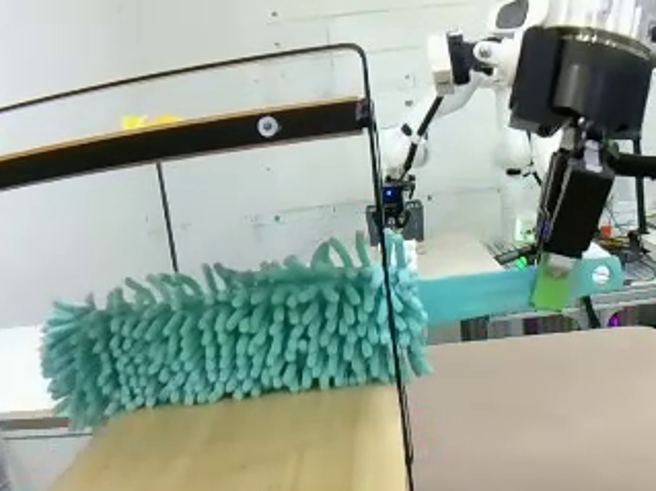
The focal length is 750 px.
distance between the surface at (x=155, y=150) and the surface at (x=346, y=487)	0.6 feet
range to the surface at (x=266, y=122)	0.9 feet
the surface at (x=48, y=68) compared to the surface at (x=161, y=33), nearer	The surface at (x=48, y=68)
